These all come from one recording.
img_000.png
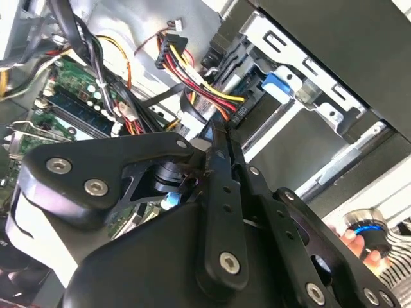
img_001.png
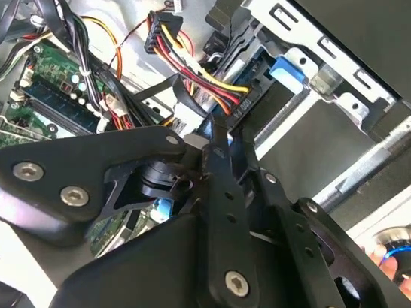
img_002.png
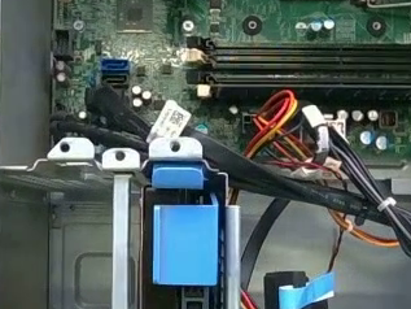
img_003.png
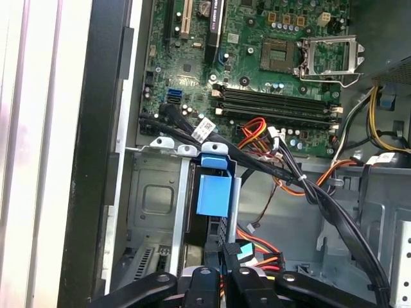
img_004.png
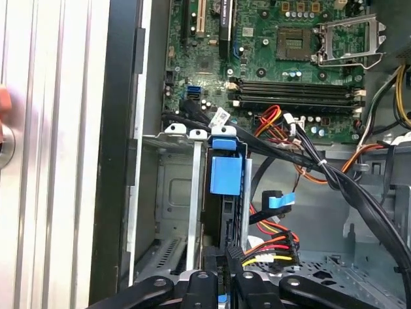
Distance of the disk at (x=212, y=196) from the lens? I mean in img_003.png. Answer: 167 millimetres.
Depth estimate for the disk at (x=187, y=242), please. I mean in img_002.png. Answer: 166 millimetres.
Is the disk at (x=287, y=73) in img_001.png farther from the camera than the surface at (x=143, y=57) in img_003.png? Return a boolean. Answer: False
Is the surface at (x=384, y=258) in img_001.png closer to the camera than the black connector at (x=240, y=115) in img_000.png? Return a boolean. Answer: False
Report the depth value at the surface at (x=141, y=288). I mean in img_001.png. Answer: 61 millimetres.
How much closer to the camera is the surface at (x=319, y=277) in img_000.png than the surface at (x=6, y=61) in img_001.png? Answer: 219 millimetres.
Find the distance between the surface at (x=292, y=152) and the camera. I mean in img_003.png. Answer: 320 millimetres.
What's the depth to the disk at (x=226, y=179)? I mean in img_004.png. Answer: 182 millimetres.
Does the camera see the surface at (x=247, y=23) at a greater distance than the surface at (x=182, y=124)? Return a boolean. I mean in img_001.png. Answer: True
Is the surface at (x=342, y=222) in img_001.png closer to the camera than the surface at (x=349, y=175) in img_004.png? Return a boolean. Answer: True
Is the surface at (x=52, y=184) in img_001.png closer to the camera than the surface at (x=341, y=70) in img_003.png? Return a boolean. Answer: True
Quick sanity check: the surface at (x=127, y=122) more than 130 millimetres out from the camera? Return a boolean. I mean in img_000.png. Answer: True
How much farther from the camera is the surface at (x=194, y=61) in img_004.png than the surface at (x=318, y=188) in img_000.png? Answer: 163 millimetres.
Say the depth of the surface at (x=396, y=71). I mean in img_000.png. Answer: 123 millimetres.
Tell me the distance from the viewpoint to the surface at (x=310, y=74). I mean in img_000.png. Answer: 130 millimetres.
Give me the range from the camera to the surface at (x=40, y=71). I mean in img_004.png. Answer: 357 millimetres.
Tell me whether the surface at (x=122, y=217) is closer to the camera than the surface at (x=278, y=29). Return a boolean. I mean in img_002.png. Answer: True
